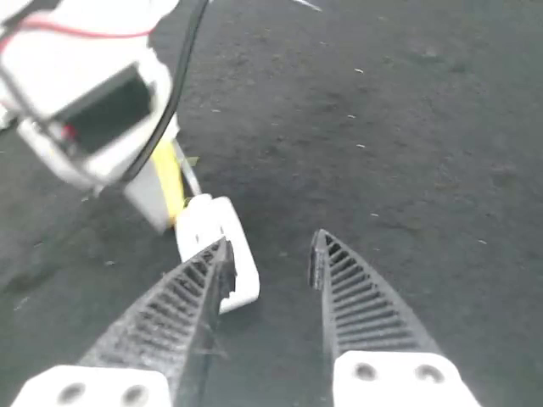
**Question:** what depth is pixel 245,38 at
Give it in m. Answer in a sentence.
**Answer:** The range from the camera to pixel 245,38 is 0.269 metres.

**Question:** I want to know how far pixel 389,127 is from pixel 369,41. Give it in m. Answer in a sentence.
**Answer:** The direct distance between pixel 389,127 and pixel 369,41 works out to 0.076 metres.

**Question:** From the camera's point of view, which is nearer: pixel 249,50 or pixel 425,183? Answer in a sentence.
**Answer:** Between pixel 249,50 and pixel 425,183, the one more in the foreground is pixel 425,183.

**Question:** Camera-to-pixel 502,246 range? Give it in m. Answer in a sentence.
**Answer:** The range from the camera to pixel 502,246 is 0.204 metres.

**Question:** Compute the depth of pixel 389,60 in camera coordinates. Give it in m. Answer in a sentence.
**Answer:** The distance from the camera to pixel 389,60 is 0.266 metres.

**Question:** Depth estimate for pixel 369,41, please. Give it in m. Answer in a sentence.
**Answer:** The depth of pixel 369,41 is 0.274 metres.

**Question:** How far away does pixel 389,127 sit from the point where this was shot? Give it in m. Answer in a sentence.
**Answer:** In camera coordinates, pixel 389,127 has a depth of 0.239 metres.

